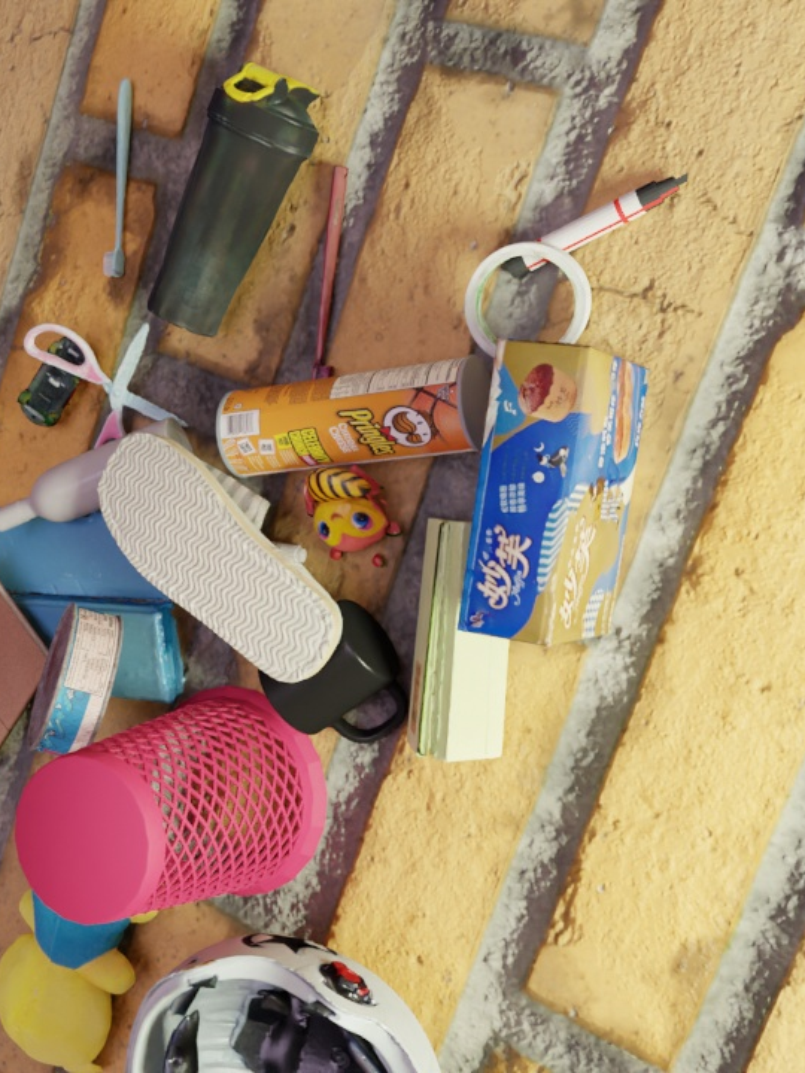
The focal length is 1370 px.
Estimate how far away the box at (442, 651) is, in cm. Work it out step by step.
Edges: (468, 522), (453, 761)
True span across the view ~ 18.6 cm
Span in pixels = sqrt((468 - 453)**2 + (761 - 522)**2) = 239 px
Distance from the camera = focal length * true span / span in pixels = 1370 * 18.6 / 239 = 106.6 cm
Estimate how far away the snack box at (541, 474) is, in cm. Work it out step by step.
Edges: (576, 344), (529, 642)
True span across the view ~ 21.7 cm
Span in pixels = sqrt((576 - 529)**2 + (642 - 344)**2) = 302 px
Distance from the camera = focal length * true span / span in pixels = 1370 * 21.7 / 302 = 98.4 cm
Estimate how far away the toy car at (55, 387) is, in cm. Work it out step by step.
Edges: (78, 345), (30, 421)
True span across the view ~ 8.4 cm
Span in pixels = sqrt((78 - 30)**2 + (421 - 345)**2) = 90 px
Distance from the camera = focal length * true span / span in pixels = 1370 * 8.4 / 90 = 127.9 cm
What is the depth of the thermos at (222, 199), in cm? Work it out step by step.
Edges: (283, 76), (175, 326)
True span across the view ~ 22.9 cm
Span in pixels = sqrt((283 - 175)**2 + (326 - 76)**2) = 272 px
Distance from the camera = focal length * true span / span in pixels = 1370 * 22.9 / 272 = 115.3 cm
